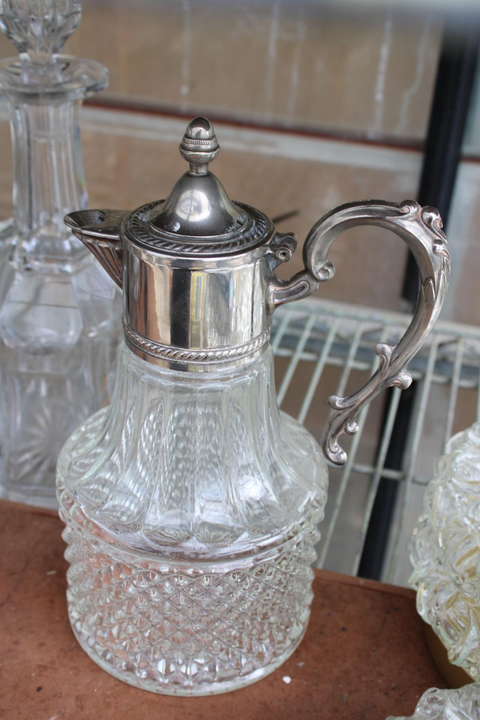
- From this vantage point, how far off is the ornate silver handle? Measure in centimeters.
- 53.8cm
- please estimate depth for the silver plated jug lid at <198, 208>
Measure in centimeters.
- 52.8cm
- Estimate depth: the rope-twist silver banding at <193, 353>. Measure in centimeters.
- 53.9cm
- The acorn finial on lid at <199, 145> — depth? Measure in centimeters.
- 51.9cm
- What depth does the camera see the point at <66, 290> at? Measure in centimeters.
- 69.9cm
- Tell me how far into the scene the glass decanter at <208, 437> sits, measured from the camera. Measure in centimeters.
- 57.7cm
